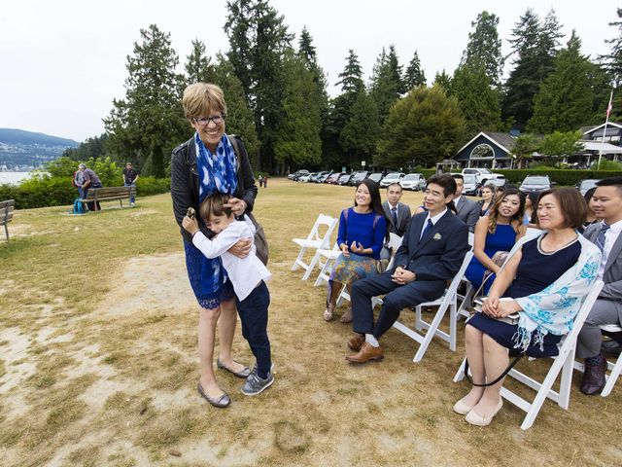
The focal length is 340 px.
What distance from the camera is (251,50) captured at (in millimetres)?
44500

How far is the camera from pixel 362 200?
3832 millimetres

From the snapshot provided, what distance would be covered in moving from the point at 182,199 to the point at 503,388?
2.66m

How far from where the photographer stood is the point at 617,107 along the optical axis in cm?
4381

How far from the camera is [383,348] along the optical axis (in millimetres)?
3400

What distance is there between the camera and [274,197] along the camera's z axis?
814 inches

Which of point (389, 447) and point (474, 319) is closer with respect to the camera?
point (389, 447)

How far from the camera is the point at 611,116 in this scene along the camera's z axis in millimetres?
44219

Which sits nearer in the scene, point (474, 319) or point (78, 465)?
point (78, 465)

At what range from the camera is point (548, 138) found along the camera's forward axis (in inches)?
1192

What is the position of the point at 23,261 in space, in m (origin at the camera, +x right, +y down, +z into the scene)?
(-5.30, 0.51, 6.24)

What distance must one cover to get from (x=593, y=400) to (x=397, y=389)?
152cm

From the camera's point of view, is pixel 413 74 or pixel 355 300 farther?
pixel 413 74

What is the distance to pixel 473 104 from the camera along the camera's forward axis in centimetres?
4953

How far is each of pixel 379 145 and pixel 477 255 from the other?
4383 centimetres

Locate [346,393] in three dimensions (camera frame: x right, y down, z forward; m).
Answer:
(0.28, 1.26, 2.67)

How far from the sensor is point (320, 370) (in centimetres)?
298

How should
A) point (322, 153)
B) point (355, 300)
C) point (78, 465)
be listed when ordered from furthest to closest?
point (322, 153) > point (355, 300) > point (78, 465)

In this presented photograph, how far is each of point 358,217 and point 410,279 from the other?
3.32 feet

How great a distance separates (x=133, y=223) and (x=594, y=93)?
6566 cm

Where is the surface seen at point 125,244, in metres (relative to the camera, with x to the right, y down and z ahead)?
(-4.12, 0.25, 7.53)

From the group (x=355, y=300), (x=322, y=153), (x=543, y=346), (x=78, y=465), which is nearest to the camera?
(x=78, y=465)

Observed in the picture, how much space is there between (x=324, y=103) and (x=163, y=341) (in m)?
56.3
